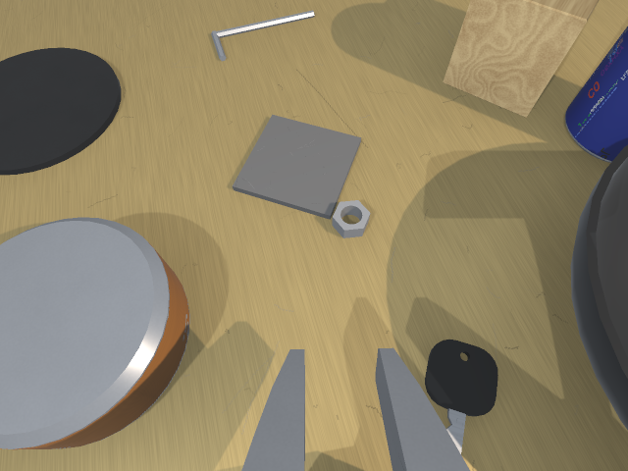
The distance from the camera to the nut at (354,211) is 19cm.
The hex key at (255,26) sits 27cm from the camera.
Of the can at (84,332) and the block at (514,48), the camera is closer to the can.
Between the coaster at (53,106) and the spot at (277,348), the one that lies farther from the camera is the coaster at (53,106).
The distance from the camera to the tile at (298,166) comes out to 21cm.
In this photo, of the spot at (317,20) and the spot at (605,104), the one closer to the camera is the spot at (605,104).
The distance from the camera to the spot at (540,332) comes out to 17cm.
